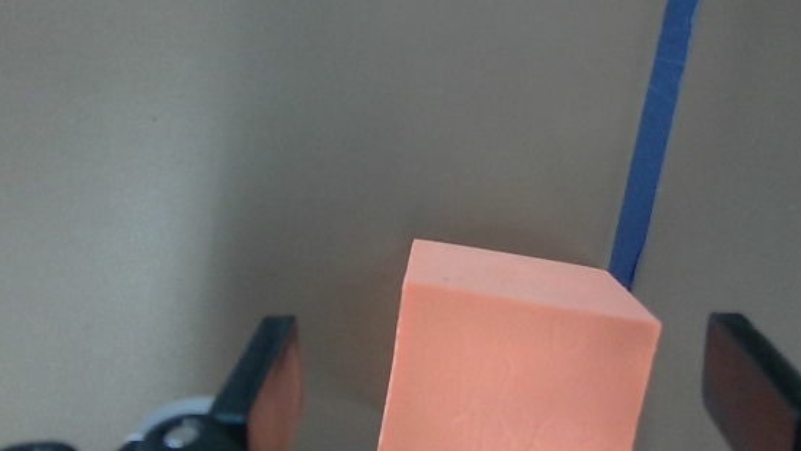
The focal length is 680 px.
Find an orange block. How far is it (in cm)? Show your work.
Pixel: (524, 354)
Opposite edges: (391, 379), (636, 420)
Apparent size = √((636 − 391)² + (420 − 379)²) = 248 px
Real size ≈ 5.8 cm
Distance from the camera = focal length × real size / apparent size = 680 × 5.8 / 248 = 15.9 cm
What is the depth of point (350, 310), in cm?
21.7
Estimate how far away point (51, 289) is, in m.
0.218
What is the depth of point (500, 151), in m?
0.213
